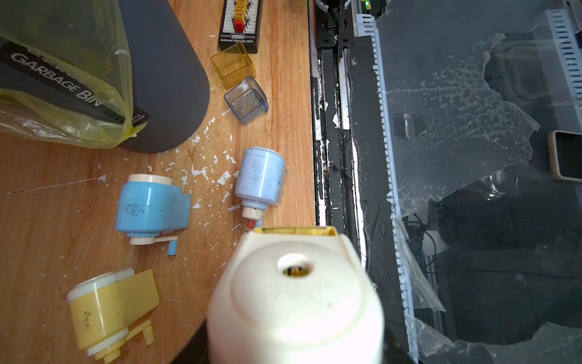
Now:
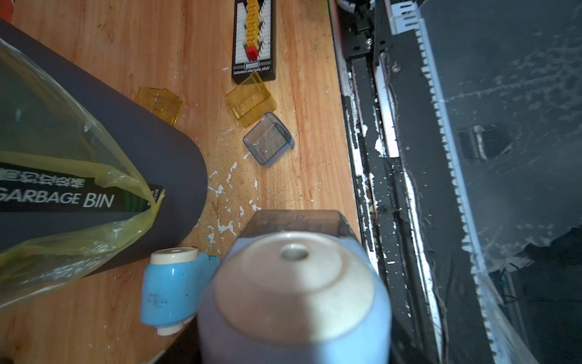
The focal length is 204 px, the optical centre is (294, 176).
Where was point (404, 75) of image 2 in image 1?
[359, 68]
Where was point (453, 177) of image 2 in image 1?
[386, 149]
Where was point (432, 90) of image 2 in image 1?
[378, 83]
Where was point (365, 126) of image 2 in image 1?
[326, 103]
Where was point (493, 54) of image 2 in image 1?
[422, 65]
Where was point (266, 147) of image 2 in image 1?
[243, 108]
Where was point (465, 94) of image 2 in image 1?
[400, 90]
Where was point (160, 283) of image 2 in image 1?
[138, 196]
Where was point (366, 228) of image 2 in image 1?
[319, 181]
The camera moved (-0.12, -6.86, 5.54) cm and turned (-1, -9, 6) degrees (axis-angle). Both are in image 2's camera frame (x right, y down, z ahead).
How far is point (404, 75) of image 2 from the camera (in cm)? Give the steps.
Same point in image 1: (359, 68)
Lens distortion: small, but non-square pixels can throw off triangulation
Depth by eye ≈ 28.7 cm
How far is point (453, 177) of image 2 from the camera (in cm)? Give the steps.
Same point in image 1: (386, 149)
Lens distortion: small
Without the rotation = (386, 149) rotated by (1, 9, -6) degrees = (424, 131)
Disparity in y = 131 - 177 = -46 px
Pixels from centre = 131 - 176 = -45 px
Depth = (focal length * move down - pixels from centre * move ahead) / disparity = (204 * (-6.86) - (-45) * 5.54) / (-46) = (-1399.44 - (-249.3)) / (-46) = -1150.14 / (-46) = 25.0 cm
